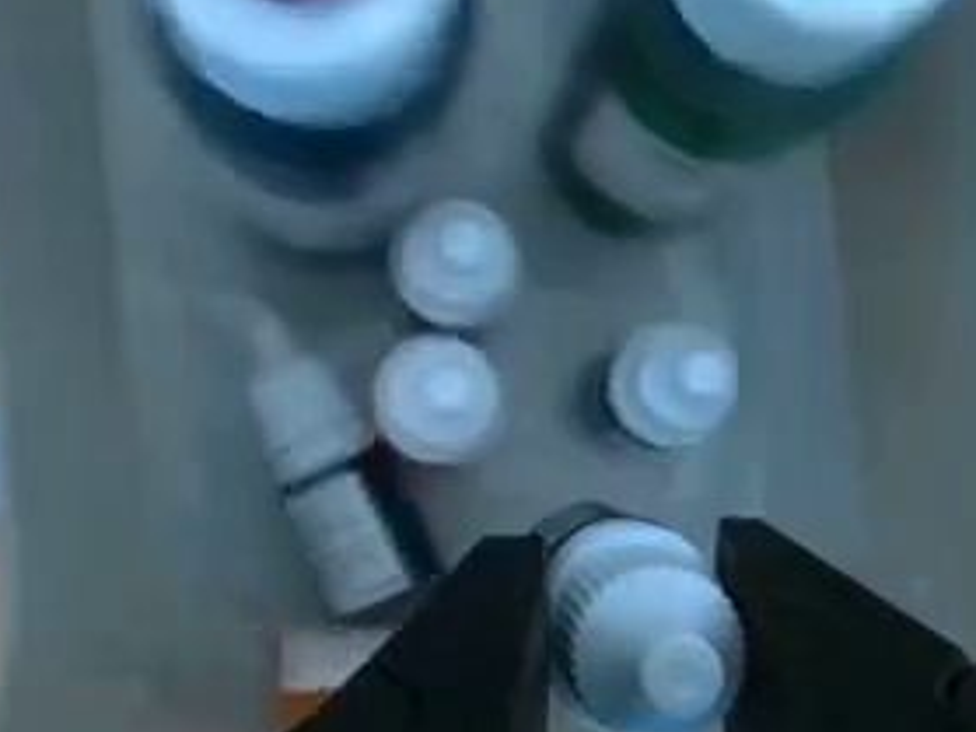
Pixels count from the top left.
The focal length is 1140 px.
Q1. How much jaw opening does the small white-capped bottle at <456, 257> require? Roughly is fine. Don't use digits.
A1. two centimetres

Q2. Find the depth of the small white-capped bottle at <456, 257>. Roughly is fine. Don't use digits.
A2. fifteen centimetres

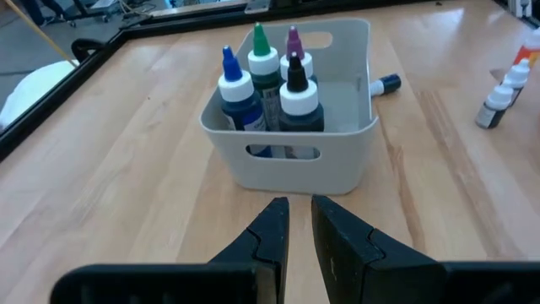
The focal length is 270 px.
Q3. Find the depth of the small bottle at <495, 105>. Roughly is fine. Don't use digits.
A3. twenty-five centimetres

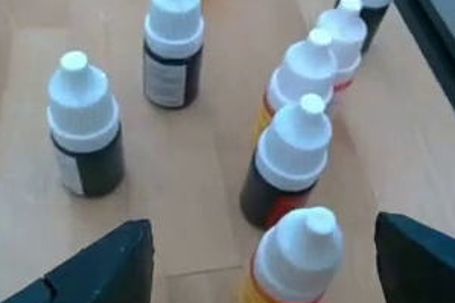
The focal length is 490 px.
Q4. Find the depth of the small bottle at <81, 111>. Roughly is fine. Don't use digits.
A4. twelve centimetres

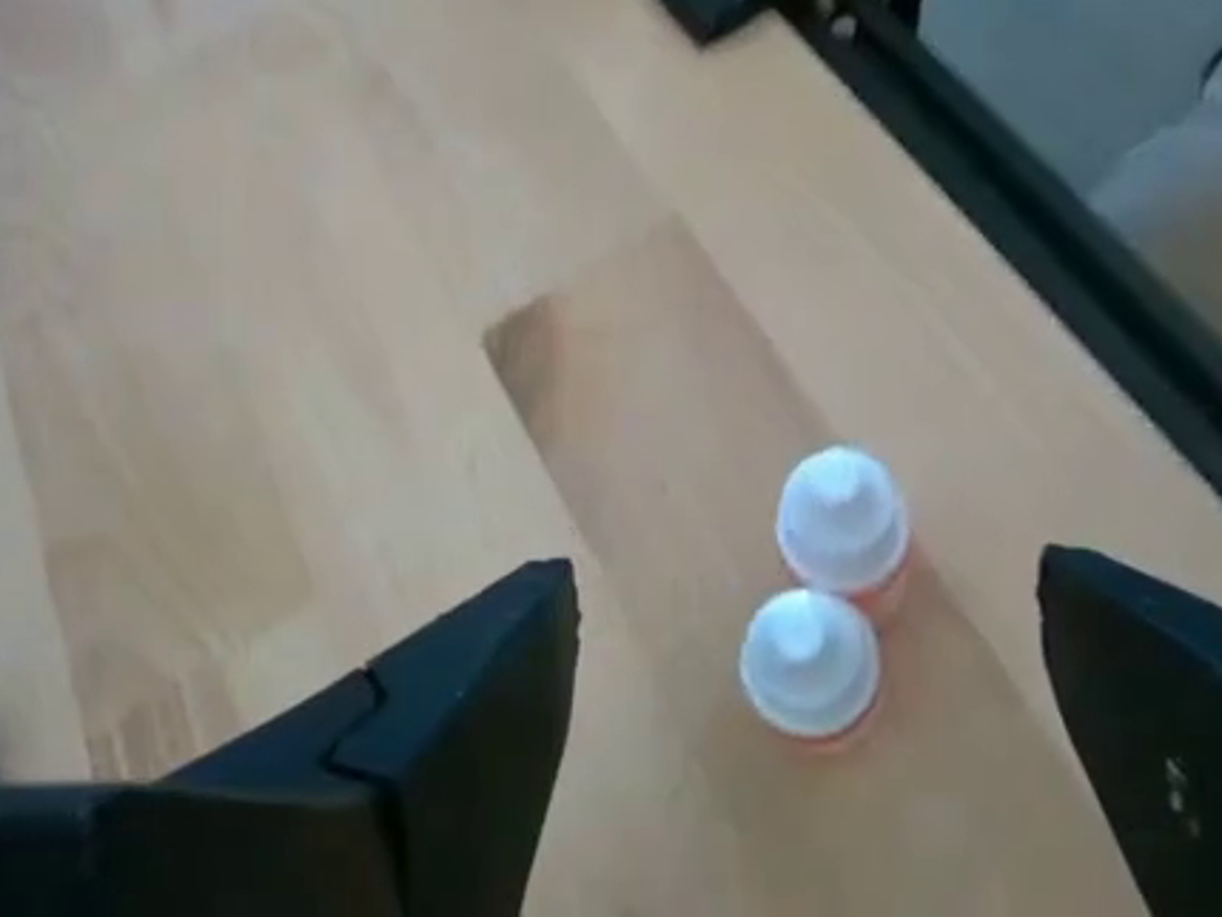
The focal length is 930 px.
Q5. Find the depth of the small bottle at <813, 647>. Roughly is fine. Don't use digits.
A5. eleven centimetres

